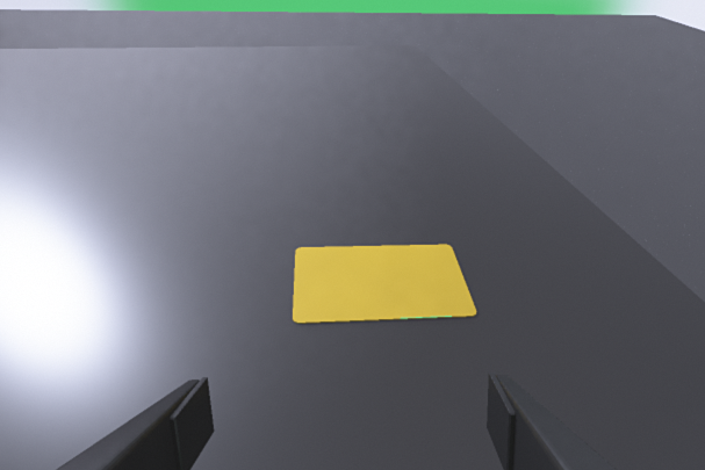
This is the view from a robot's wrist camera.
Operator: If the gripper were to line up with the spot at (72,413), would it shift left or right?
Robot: left
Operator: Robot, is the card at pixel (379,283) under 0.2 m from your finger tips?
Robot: yes
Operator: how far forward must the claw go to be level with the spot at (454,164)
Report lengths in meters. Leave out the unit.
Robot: 0.225
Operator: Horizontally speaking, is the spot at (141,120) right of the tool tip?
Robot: no
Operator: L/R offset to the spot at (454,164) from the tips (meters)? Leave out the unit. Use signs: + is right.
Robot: 0.063
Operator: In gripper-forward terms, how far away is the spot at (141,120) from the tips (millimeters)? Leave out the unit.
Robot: 256
